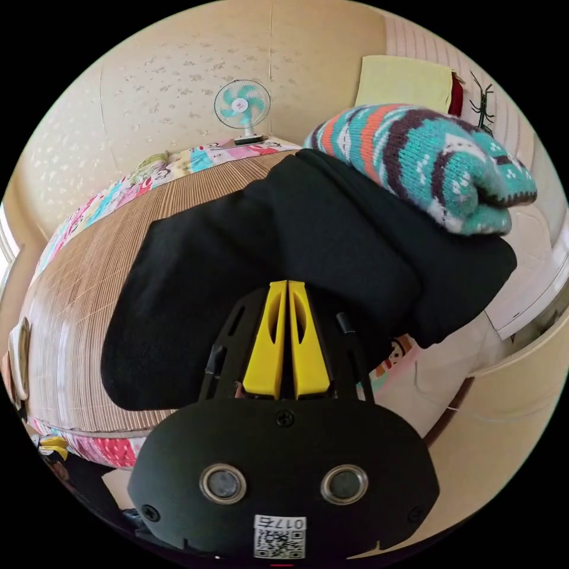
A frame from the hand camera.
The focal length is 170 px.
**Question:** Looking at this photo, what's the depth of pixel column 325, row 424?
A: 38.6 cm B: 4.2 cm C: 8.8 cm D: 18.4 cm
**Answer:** B

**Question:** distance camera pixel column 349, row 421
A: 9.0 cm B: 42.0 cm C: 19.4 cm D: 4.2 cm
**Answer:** D

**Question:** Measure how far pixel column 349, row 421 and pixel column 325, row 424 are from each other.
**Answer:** 0.8 cm

